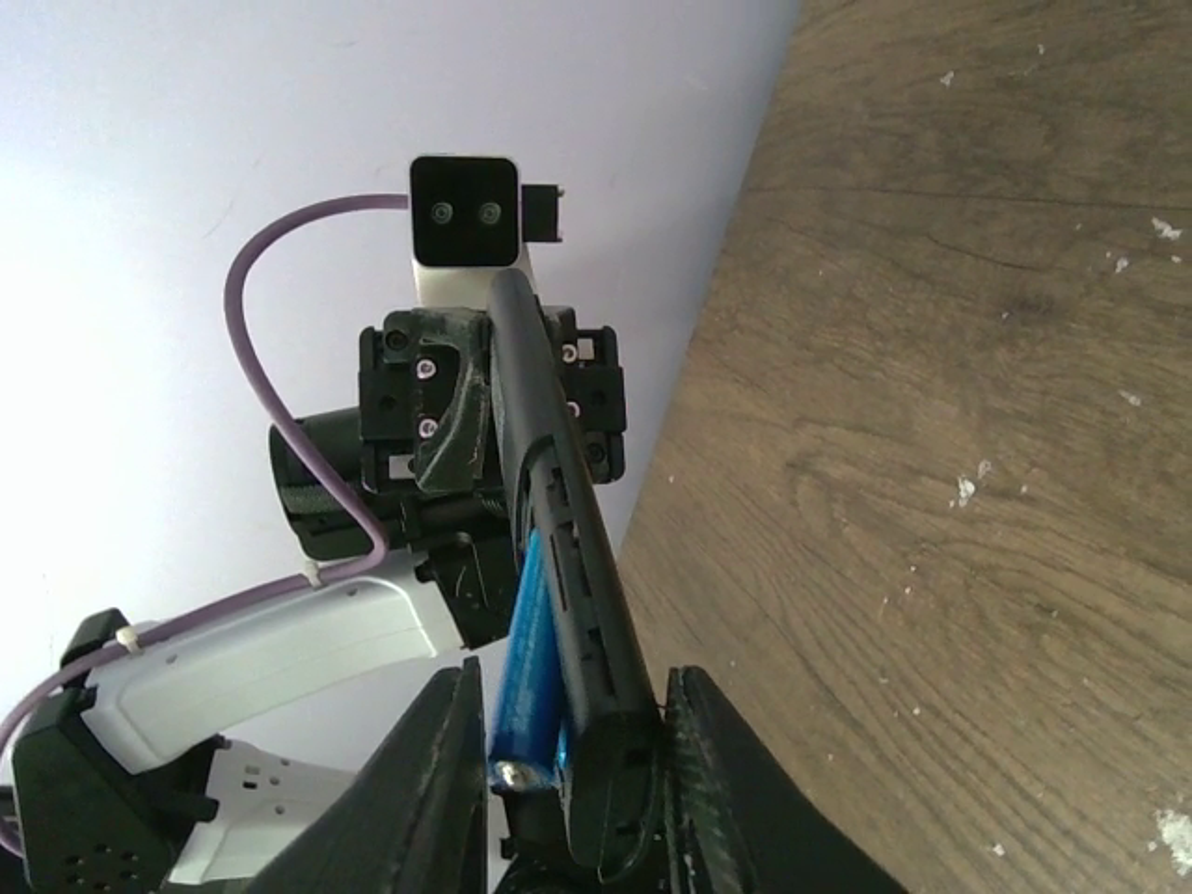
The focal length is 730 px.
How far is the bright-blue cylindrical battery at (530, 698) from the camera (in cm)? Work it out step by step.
Actual span ≈ 2.7 cm
Edge pixels: (519, 791), (545, 580)
Apparent span = sqrt((545 - 519)^2 + (791 - 580)^2) = 213 px
Depth = focal length * actual span / apparent span = 730 * 2.7 / 213 = 9.3 cm
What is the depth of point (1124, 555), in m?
0.29
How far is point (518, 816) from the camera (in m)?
0.51
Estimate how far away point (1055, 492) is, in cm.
32.2
